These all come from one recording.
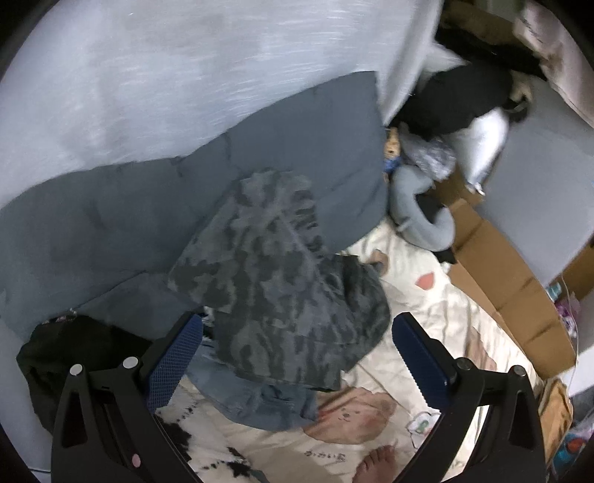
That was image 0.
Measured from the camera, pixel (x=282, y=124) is 39.1cm away.
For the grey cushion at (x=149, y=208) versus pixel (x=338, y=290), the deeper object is pixel (x=338, y=290).
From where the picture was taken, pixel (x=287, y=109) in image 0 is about 39.3cm away.
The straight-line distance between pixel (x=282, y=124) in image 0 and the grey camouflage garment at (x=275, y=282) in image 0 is 29.3cm.
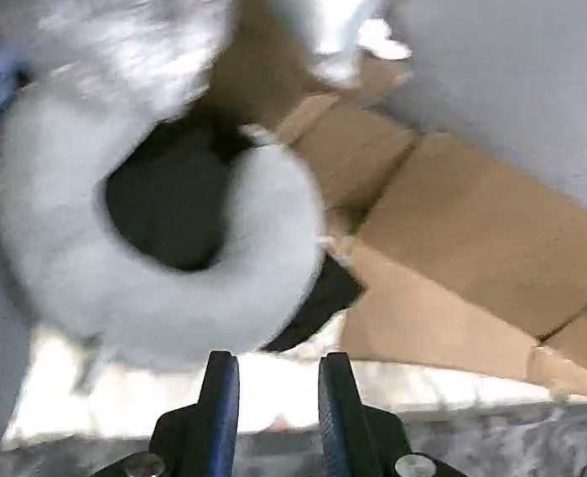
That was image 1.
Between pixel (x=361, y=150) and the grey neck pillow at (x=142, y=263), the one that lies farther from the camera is pixel (x=361, y=150).
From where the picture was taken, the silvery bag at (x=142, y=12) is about 28.8cm away.
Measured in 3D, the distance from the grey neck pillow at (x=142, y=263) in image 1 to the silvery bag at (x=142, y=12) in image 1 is 19.3cm.
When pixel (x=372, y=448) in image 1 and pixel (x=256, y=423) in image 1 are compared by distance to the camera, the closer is pixel (x=372, y=448) in image 1.
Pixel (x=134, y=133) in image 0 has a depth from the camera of 25.0cm.
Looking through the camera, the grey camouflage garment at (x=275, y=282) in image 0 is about 37.8cm away.
